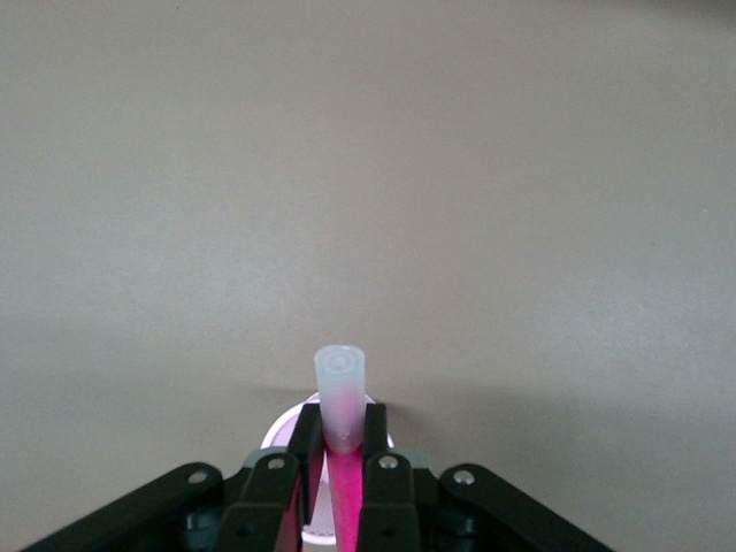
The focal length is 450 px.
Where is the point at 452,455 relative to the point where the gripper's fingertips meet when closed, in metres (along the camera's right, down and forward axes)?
(0.078, 0.083, 0.205)

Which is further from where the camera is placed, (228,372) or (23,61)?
(23,61)

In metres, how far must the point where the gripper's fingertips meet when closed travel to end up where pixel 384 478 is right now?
0.06

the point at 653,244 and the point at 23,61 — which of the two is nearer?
the point at 653,244

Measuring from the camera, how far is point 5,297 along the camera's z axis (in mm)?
389

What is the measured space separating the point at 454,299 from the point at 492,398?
0.09 meters

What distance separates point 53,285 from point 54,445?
137 mm

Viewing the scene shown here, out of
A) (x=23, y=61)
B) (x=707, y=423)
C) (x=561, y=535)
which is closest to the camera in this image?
(x=561, y=535)

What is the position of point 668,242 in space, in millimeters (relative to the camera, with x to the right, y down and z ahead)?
(264, -34, 392)

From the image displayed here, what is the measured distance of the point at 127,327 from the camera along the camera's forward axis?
38.5cm

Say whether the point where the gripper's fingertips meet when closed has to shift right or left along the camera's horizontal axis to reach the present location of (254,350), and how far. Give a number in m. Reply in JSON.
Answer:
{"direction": "left", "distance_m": 0.090}

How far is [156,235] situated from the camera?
39.6 centimetres

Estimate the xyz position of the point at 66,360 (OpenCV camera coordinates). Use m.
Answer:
(-0.264, 0.069, 0.382)

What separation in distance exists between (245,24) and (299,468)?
43.5 centimetres

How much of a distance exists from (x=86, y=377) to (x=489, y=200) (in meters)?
0.38

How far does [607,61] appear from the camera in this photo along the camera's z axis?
41.4 cm

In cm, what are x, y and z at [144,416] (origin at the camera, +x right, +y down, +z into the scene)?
(-19.3, 11.5, 37.6)

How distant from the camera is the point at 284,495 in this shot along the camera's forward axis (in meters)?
0.10

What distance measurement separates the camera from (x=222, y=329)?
384 mm

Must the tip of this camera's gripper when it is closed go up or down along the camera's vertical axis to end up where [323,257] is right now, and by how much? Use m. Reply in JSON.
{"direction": "up", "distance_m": 0.083}

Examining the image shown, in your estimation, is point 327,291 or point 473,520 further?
point 327,291

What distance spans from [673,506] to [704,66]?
1.293 feet

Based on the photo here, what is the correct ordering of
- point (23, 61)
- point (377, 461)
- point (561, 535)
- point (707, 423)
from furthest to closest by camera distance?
point (23, 61), point (707, 423), point (377, 461), point (561, 535)

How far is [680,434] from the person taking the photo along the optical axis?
14.60 inches

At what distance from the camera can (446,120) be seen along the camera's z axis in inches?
16.05

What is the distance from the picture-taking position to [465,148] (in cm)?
40.4

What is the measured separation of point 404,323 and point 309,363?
87 millimetres
